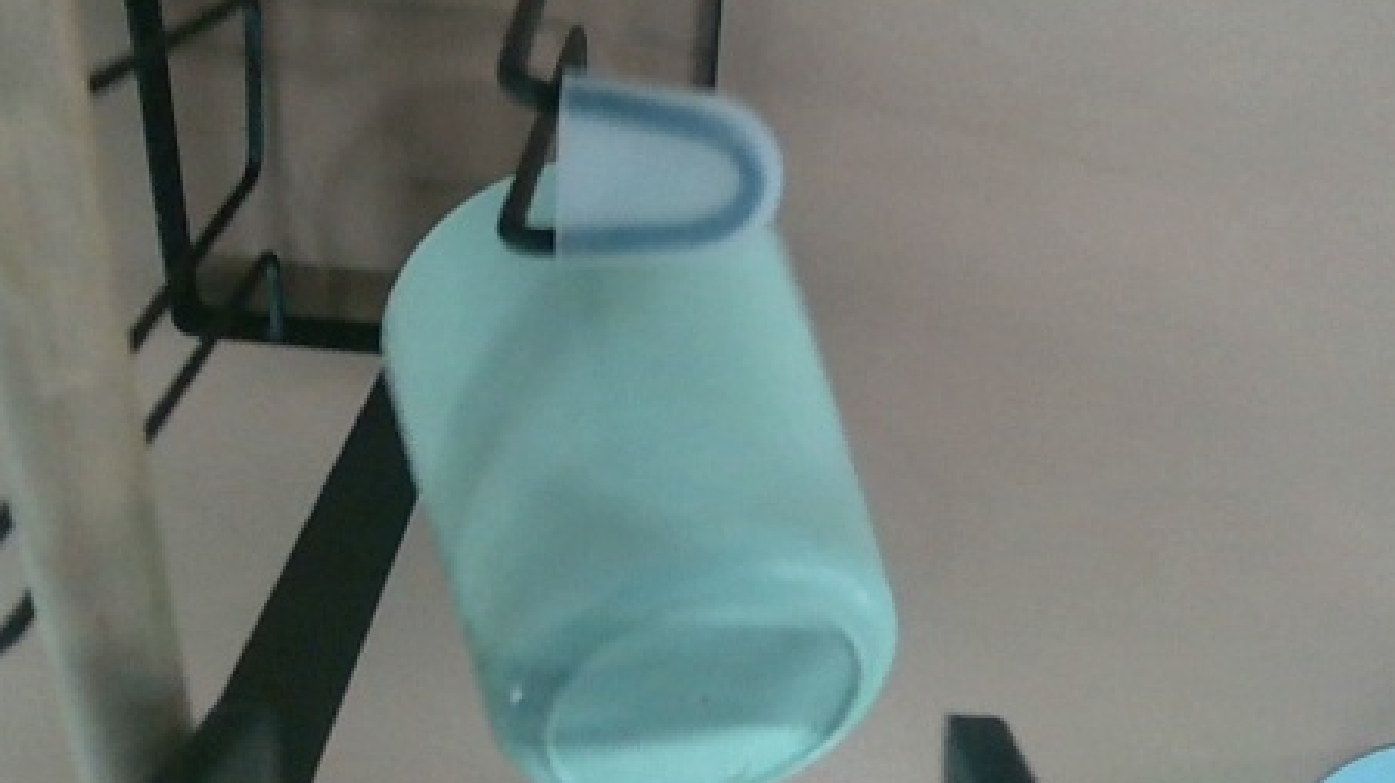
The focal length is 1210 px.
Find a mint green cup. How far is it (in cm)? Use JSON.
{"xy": [641, 498], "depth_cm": 17.2}
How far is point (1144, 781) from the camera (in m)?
0.39
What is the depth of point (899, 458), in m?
0.33
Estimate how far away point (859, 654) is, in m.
0.18
